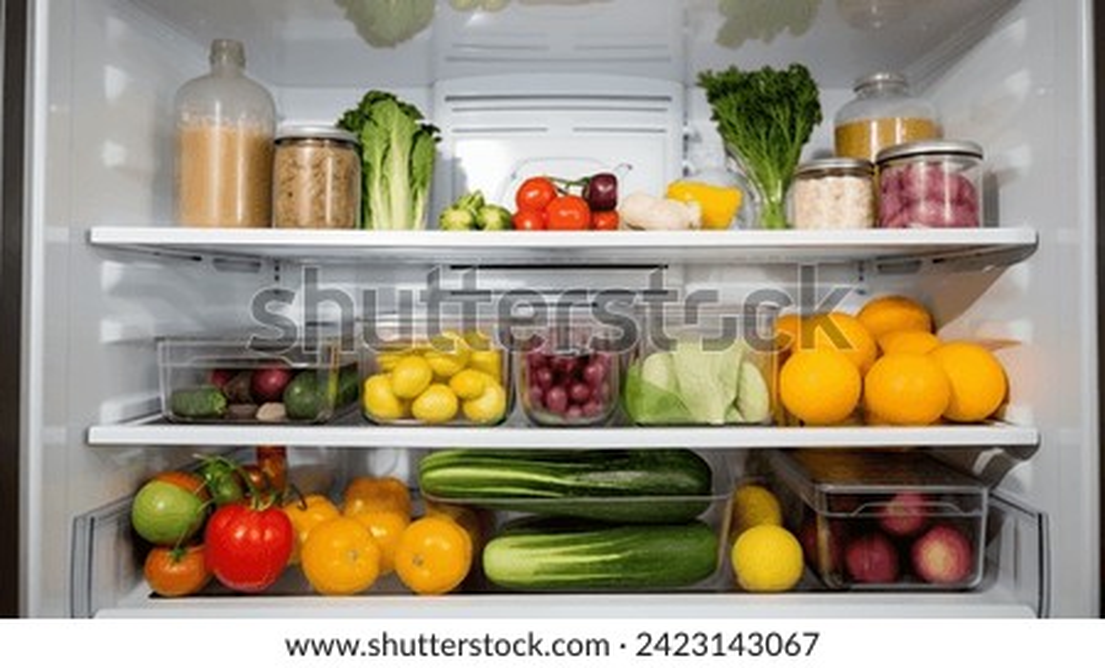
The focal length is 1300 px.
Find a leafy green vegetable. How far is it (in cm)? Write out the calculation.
Pixel: (764, 126)
Edge pixels: (755, 72), (784, 227)
Size in the image = √((784 - 755)² + (227 - 72)²) = 158 px
True size ≈ 13.9 cm
Distance from the camera = focal length × true size / size in the image = 1300 × 13.9 / 158 = 114.4 cm
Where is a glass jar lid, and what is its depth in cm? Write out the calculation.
Pixel: (931, 148)
Edge pixels: (877, 155), (980, 148)
Size in the image = √((980 - 877)² + (155 - 148)²) = 103 px
True size ≈ 8.3 cm
Distance from the camera = focal length × true size / size in the image = 1300 × 8.3 / 103 = 104.8 cm
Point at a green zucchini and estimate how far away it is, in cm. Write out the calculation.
Pixel: (573, 482)
Edge pixels: (421, 475), (710, 487)
Size in the image = √((710 - 421)² + (487 - 475)²) = 289 px
True size ≈ 24.5 cm
Distance from the camera = focal length × true size / size in the image = 1300 × 24.5 / 289 = 110.2 cm
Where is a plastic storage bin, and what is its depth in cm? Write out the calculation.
Pixel: (882, 519)
Edge pixels: (779, 489), (983, 546)
Size in the image = √((983 - 779)² + (546 - 489)²) = 212 px
True size ≈ 17.5 cm
Distance from the camera = focal length × true size / size in the image = 1300 × 17.5 / 212 = 107.3 cm
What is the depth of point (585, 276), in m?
1.257
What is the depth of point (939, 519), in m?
1.076
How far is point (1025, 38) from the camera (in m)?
1.048
